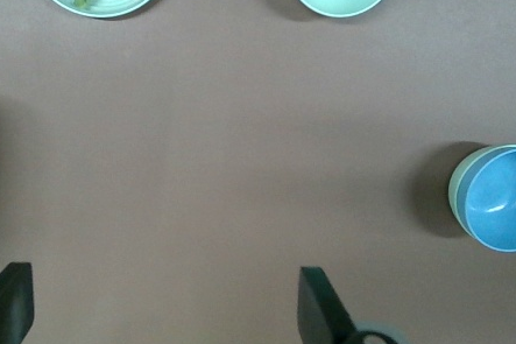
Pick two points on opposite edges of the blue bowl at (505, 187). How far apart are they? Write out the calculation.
Physical size ≈ 13.7 cm
Edge pixels: (505, 145), (505, 252)
Size in pixels = 252 - 145 = 107 px
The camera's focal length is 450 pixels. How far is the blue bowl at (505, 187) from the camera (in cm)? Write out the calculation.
Distance = focal length * physical size / size in pixels = 450 * 13.7 / 107 = 57.6 cm
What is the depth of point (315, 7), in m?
0.54
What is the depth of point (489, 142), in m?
0.61
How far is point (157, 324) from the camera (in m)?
0.67
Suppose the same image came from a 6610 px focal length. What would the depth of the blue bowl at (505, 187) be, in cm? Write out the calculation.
Distance = focal length * physical size / size in pixels = 6610 * 13.7 / 107 = 846.3 cm
